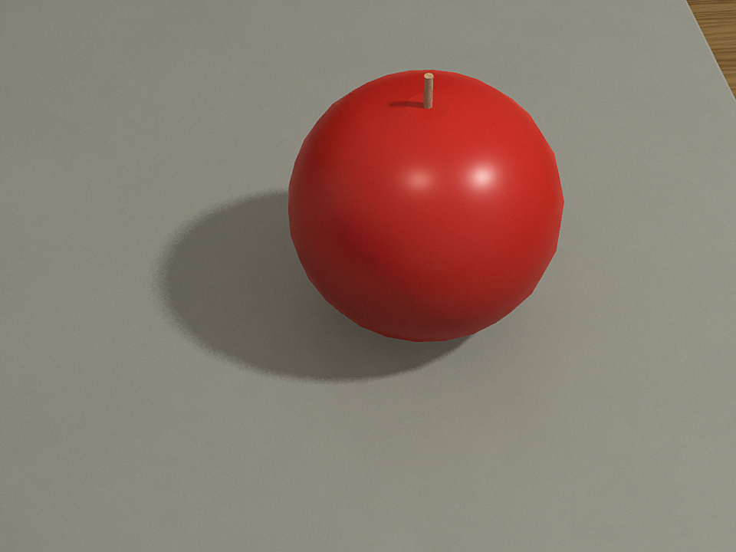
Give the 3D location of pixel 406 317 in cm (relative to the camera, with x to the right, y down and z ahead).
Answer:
(1.1, 1.1, 31.4)

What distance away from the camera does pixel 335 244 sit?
0.310 m

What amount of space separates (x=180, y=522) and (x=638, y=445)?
0.428 feet

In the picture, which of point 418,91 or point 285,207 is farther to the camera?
point 285,207

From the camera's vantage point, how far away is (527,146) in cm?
31.3

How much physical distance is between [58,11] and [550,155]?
0.825 feet

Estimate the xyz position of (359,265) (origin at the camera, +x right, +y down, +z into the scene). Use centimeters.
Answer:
(-0.2, -0.3, 30.8)

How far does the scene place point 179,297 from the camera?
365 millimetres

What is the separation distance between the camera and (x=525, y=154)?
1.019ft

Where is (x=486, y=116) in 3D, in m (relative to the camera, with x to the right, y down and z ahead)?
(0.033, -0.044, 0.311)

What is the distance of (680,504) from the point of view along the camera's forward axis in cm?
31.0

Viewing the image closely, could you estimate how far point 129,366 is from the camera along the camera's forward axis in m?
0.346

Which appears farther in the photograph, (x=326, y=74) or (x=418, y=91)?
(x=326, y=74)

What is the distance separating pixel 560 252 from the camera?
0.377 metres

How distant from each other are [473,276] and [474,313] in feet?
0.047

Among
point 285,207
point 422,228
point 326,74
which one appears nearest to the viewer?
point 422,228

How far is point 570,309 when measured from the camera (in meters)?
0.360

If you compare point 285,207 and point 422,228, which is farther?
point 285,207

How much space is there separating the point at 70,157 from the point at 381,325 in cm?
15.6

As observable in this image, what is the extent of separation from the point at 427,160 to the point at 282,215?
0.333 ft

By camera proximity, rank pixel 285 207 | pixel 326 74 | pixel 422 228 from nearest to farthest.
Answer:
pixel 422 228
pixel 285 207
pixel 326 74

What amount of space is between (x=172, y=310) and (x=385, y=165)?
0.098 metres

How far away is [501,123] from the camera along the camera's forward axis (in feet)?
1.023
